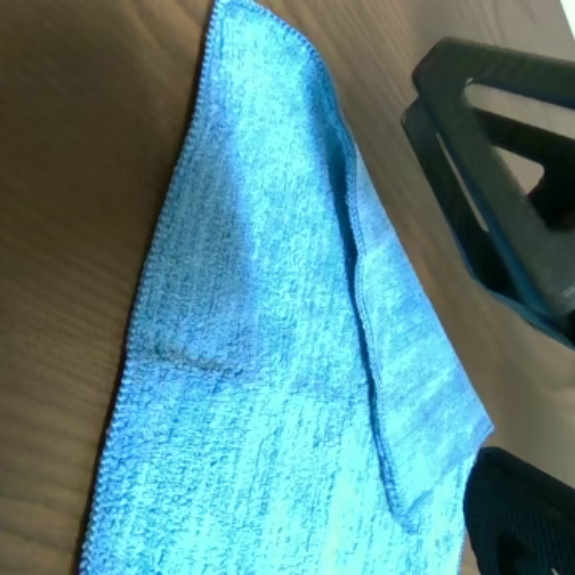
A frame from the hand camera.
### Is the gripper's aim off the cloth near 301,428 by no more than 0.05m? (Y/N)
N

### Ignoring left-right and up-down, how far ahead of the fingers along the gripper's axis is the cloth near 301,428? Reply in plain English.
For the fingertips to be even with the cloth near 301,428, the arm must advance 0.12m.

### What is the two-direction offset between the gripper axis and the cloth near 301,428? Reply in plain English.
To line the gripper up with the cloth near 301,428 in its own frame, it should move 0.04m to the right and 0.10m down.

